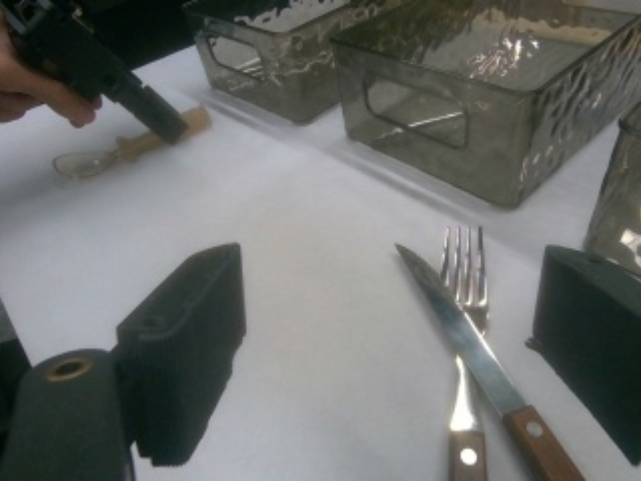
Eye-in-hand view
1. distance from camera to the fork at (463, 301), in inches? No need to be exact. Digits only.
8
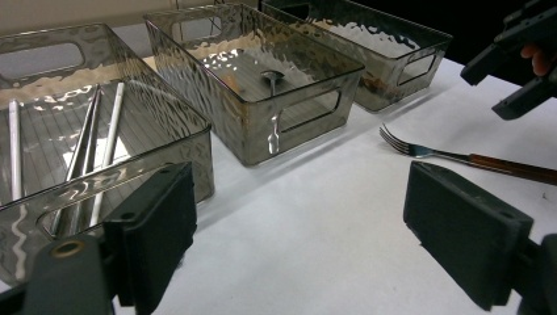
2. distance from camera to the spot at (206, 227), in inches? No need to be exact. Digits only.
9
